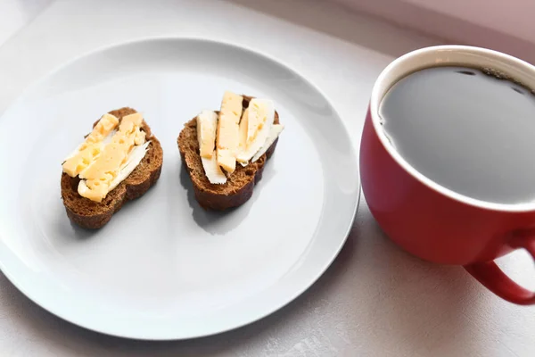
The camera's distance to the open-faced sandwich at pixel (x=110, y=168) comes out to 48.0 cm.
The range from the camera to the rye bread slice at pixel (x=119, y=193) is 47.1 cm.
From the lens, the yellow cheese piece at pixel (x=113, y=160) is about 48.4 cm away.
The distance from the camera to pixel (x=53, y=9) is 60.4 cm.
